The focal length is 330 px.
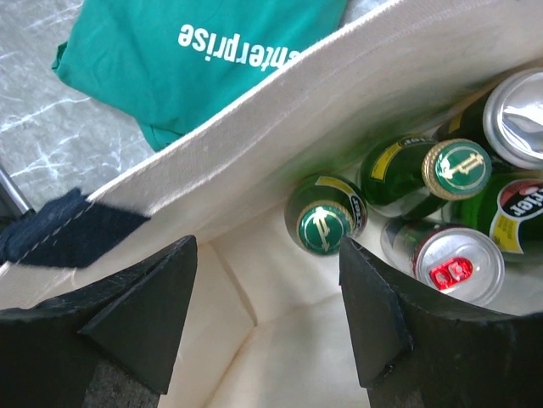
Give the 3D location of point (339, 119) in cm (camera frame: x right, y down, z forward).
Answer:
(3.2, -4.3, 17.4)

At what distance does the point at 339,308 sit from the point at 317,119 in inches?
8.82

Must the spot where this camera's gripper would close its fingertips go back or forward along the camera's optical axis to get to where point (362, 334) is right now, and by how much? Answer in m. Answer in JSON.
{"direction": "back", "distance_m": 0.045}

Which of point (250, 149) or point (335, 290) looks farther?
point (335, 290)

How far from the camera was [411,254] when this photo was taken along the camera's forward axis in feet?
0.74

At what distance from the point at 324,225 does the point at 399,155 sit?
0.286ft

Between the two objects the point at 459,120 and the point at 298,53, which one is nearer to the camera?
the point at 459,120

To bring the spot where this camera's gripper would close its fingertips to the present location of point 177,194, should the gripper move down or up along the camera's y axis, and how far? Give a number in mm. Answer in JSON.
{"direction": "up", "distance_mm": 21}

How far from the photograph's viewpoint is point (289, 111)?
116mm

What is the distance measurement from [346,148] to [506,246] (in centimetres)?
13.0

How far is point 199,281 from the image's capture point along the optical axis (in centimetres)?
28.6

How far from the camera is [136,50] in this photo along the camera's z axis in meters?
0.32

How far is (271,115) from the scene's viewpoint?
4.37 inches

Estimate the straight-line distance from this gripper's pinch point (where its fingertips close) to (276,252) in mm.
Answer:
208

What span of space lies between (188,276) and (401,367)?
9.2cm

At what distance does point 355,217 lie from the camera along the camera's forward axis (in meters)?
0.21

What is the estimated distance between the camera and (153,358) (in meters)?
0.10

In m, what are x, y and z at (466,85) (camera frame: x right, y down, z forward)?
(0.117, -0.072, 0.205)

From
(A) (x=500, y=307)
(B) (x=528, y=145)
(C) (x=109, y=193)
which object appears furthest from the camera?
(A) (x=500, y=307)

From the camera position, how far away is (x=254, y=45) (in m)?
0.30

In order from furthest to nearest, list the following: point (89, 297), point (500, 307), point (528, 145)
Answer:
point (500, 307), point (528, 145), point (89, 297)

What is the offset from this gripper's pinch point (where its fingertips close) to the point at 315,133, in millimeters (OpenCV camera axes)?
(24, -53, 22)

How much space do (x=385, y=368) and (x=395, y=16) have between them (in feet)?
0.32

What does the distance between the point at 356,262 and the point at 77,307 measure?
0.08 metres

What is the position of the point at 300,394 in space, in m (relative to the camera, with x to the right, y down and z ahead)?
(0.015, 0.129, 0.221)

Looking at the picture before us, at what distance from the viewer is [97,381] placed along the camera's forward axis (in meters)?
0.07

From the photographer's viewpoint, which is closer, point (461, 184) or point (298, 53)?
point (461, 184)
